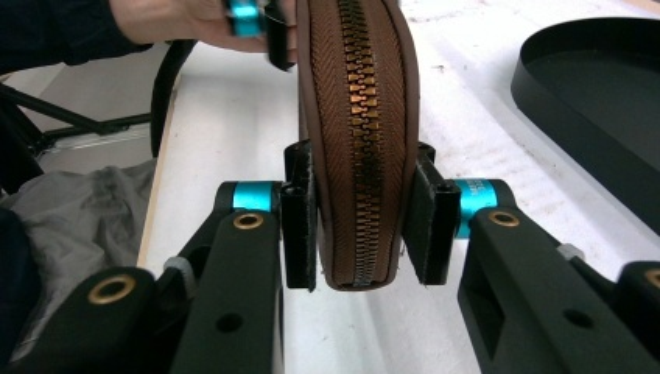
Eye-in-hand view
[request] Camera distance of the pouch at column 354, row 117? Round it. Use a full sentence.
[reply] In camera coordinates, the pouch at column 354, row 117 has a depth of 9cm.
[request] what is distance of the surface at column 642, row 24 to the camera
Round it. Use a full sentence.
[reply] The image puts the surface at column 642, row 24 at a depth of 28cm.
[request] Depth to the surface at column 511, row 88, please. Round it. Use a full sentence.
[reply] The surface at column 511, row 88 sits 28cm from the camera.
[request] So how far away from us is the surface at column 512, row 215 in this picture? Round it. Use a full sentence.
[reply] The distance between the lens and the surface at column 512, row 215 is 8cm.
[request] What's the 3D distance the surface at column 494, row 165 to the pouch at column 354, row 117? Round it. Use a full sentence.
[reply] The actual distance between the surface at column 494, row 165 and the pouch at column 354, row 117 is close to 18cm.
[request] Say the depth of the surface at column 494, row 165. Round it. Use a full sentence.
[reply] The camera's distance to the surface at column 494, row 165 comes out to 23cm.
